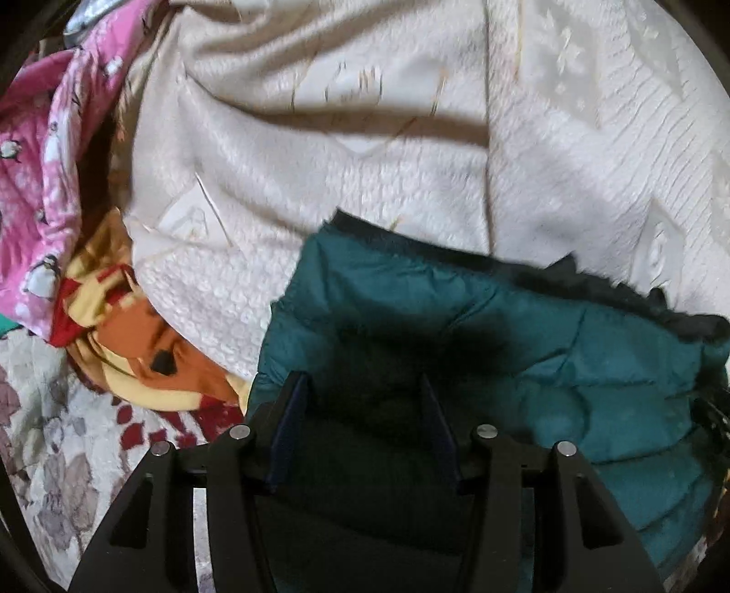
Prompt: Of the spot at pixel 505,312 and the spot at pixel 306,121, which one is farther from the camera?
Response: the spot at pixel 306,121

Prompt: Compute the depth of the spot at pixel 141,235 in camera coordinates.
Response: 0.209 m

Prompt: Can you tell how far the spot at pixel 278,224 is from the camera?
Response: 0.219 m

Prompt: Estimate the true distance between the spot at pixel 413,504 and the spot at pixel 250,442.
Response: 0.064 m

Prompt: Need to know the nearer one: the spot at pixel 413,504 or the spot at pixel 482,397.
Response: the spot at pixel 413,504

Prompt: Can you measure the spot at pixel 141,235 to the spot at pixel 505,312?
Response: 0.313 m

